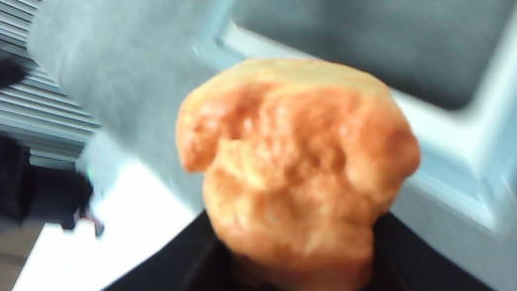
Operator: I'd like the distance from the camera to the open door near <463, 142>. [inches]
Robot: 11.0 inches
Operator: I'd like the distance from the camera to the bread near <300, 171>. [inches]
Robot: 3.2 inches
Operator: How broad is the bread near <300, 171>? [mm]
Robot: 45 millimetres
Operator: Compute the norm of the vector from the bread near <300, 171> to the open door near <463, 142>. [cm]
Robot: 22.3 centimetres
